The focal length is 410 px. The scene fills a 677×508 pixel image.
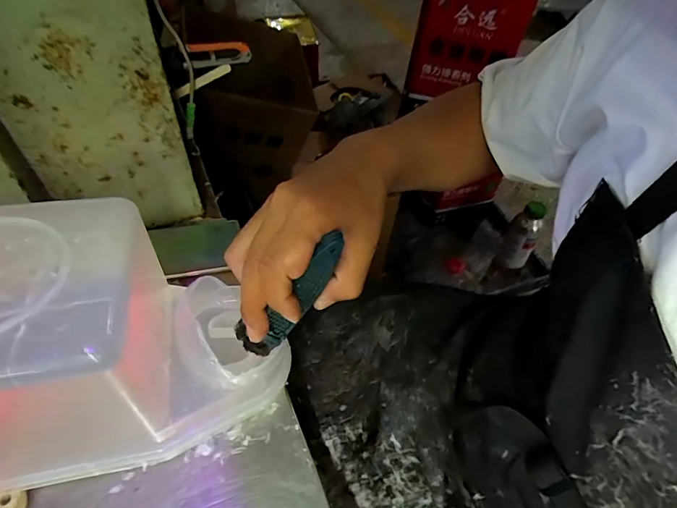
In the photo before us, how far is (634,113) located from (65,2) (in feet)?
1.256

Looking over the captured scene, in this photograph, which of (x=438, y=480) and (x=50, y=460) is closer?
(x=50, y=460)

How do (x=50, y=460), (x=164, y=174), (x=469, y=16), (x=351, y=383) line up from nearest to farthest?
(x=50, y=460), (x=164, y=174), (x=351, y=383), (x=469, y=16)

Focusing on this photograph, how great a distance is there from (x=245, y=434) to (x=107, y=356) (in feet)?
0.551

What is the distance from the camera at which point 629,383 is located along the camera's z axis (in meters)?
0.215

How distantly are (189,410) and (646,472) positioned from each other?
0.287m

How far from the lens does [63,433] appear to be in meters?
0.299

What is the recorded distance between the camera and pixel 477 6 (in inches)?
34.68

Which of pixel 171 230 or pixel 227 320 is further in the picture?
pixel 171 230

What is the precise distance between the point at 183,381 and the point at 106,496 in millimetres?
102

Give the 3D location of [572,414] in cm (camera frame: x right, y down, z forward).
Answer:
(15.3, 10.5, 26.9)

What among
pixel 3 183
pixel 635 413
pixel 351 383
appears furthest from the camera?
pixel 351 383

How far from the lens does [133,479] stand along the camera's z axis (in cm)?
32.2

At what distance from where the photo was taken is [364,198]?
0.287 metres

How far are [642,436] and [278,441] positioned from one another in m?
0.256

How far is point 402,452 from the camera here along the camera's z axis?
398 mm

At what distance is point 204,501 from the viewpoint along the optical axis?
0.316 meters

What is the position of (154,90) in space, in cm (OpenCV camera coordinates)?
(-16.4, -14.6, 36.6)

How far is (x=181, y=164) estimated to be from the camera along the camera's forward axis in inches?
16.94

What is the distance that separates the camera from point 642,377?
8.19 inches

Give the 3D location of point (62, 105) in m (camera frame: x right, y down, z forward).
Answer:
(-0.233, -0.126, 0.346)

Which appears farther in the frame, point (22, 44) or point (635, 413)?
point (22, 44)

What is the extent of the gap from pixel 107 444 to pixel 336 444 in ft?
0.715
